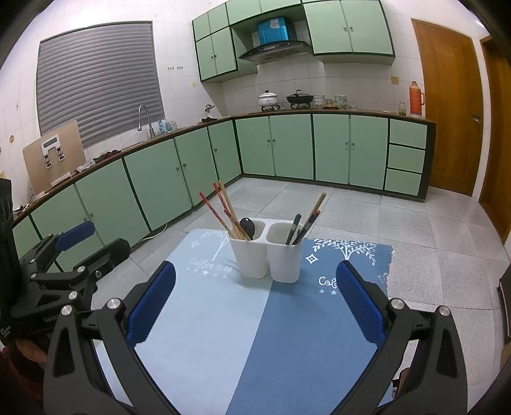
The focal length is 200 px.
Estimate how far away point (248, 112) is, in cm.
253.4
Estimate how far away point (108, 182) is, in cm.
112.2
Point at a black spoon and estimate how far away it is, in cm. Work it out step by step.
Position in the image: (247, 225)
Edge pixels: (242, 218), (254, 234)
Size in pixels = sqrt((254 - 242)^2 + (234 - 218)^2) = 20 px
True size ≈ 4.3 cm
Depth = focal length * true size / size in pixels = 200 * 4.3 / 20 = 43.0 cm
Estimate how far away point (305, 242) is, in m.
0.517
